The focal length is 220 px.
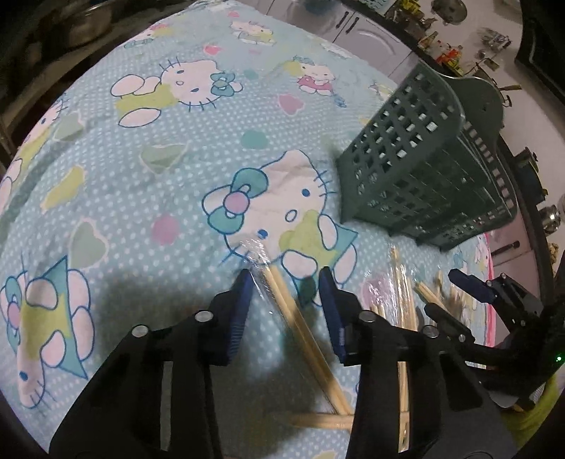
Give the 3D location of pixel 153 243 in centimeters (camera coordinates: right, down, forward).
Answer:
(-7.0, 1.0, 10.4)

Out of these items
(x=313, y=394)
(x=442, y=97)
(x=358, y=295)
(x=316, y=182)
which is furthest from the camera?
(x=316, y=182)

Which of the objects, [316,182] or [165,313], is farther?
[316,182]

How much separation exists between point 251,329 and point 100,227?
0.343 ft

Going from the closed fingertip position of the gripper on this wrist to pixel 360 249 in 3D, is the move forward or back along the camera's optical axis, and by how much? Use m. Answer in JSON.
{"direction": "forward", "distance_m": 0.030}

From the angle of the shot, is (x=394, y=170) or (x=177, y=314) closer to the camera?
(x=177, y=314)

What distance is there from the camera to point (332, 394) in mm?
106

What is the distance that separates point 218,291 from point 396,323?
0.141 metres

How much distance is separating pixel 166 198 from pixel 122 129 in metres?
0.073

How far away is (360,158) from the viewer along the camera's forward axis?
0.531ft

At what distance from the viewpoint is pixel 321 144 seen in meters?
0.189

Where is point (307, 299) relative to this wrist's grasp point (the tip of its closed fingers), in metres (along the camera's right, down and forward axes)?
(0.016, 0.011, -0.002)

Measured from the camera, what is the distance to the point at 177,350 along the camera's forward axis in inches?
2.29

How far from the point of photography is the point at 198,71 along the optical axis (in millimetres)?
169

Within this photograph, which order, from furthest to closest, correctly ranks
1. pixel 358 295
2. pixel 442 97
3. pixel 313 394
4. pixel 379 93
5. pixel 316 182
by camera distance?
pixel 379 93, pixel 316 182, pixel 358 295, pixel 313 394, pixel 442 97

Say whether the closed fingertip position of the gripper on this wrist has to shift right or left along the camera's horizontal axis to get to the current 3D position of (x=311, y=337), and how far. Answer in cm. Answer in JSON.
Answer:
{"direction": "right", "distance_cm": 1.8}

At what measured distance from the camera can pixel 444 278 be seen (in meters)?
0.202

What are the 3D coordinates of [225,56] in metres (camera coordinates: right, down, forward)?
(-0.068, -0.202, 0.196)

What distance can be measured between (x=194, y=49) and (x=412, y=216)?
300mm

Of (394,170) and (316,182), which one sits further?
(316,182)

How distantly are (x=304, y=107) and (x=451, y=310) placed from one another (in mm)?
289

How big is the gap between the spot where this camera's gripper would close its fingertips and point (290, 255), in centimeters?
1.7

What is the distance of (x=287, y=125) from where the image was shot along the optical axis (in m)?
0.181

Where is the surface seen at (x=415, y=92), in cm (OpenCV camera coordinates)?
(8.8, -8.8, 10.4)

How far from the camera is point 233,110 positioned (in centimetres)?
16.3

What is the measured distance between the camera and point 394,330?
2.68 inches

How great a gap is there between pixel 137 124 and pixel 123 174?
0.046 metres
